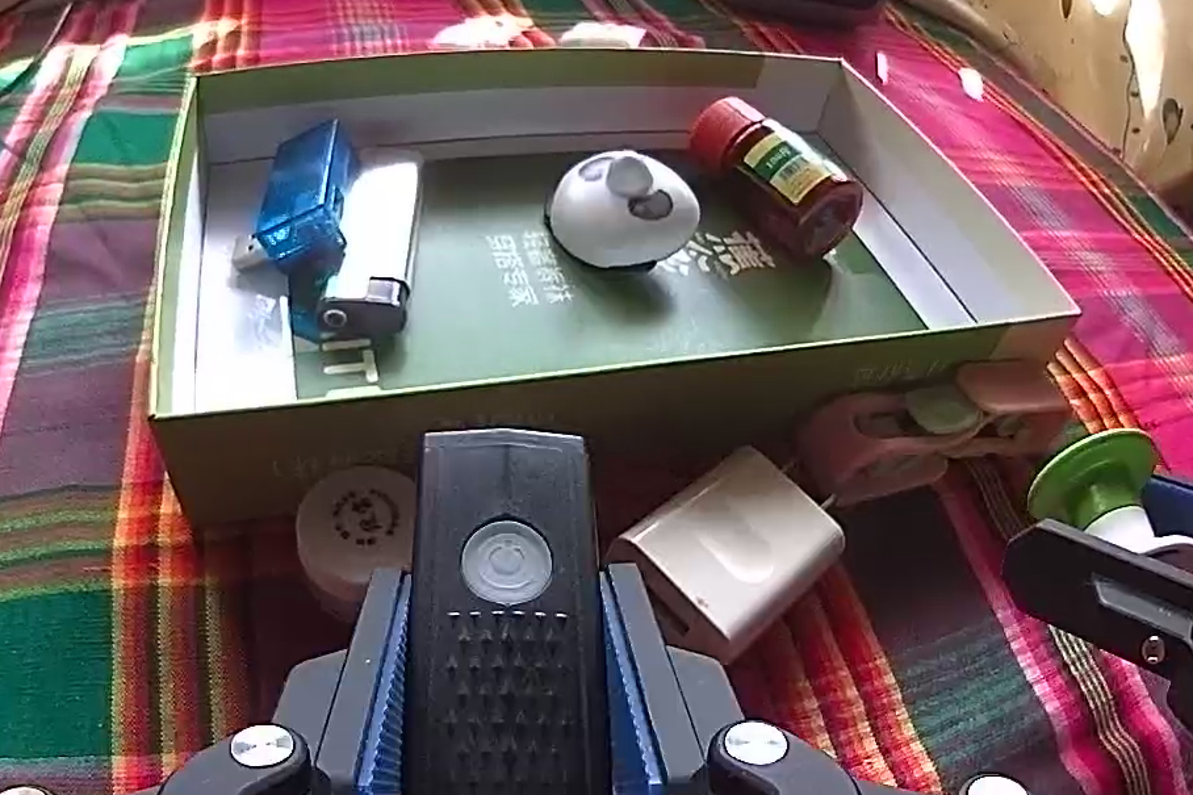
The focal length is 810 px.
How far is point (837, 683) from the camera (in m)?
0.152
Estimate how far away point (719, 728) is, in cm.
8.2
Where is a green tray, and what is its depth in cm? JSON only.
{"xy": [958, 289], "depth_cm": 24.1}
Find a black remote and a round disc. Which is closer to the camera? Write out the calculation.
Black remote: pixel (506, 631), depth ≈ 10.6 cm
Round disc: pixel (354, 524), depth ≈ 15.0 cm
Compare the depths: 10.6 < 15.0
Closer to the camera: black remote
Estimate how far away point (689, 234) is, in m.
0.225
